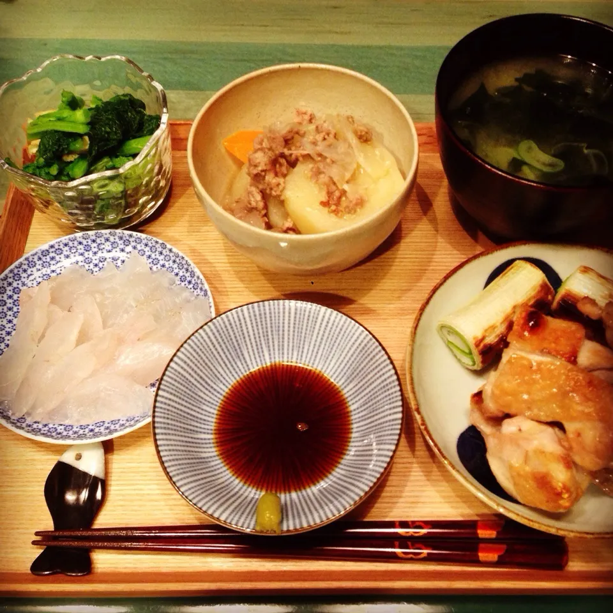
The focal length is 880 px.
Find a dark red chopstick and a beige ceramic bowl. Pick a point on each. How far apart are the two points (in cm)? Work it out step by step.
Dark red chopstick: at (350, 550), depth ≈ 35.2 cm
Beige ceramic bowl: at (281, 106), depth ≈ 44.6 cm
Gap in the image plane ≈ 20.2 cm
Depth gap = 44.6 − 35.2 = 9.4 cm
Straight-line distance = √(gap in the image plane² + depth gap²) = √(20.2² + 9.4²) = 22.3 cm
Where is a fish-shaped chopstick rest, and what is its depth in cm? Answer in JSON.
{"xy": [72, 506], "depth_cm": 36.6}
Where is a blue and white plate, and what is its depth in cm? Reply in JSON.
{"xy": [250, 354], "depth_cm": 40.1}
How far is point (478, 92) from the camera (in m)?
0.426
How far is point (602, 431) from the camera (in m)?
0.335
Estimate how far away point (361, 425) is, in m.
0.376
